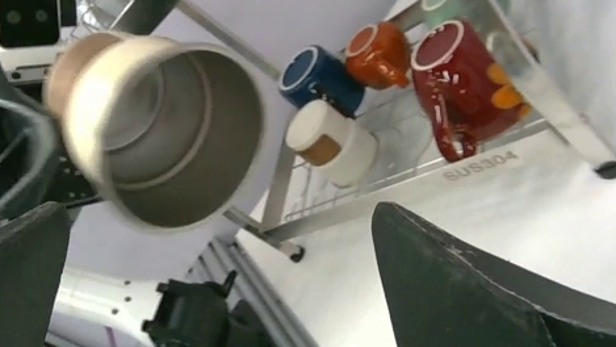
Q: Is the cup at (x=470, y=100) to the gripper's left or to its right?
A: right
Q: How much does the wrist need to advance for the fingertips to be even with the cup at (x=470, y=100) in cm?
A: 23.4
